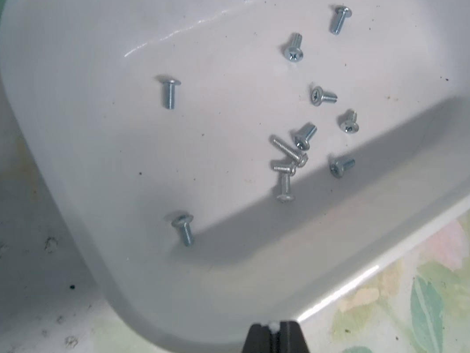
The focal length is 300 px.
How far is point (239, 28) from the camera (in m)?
0.183
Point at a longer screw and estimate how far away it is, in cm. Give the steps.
Position in the image: (300, 157)
Edge pixels: (274, 135), (305, 163)
Size in pixels = sqrt((305 - 274)^2 + (163 - 135)^2) = 42 px
Physical size: about 2.5 cm
Distance from the camera = focal length * physical size / size in pixels = 300 * 2.5 / 42 = 17.9 cm
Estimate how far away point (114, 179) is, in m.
0.162
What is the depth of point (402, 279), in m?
0.199
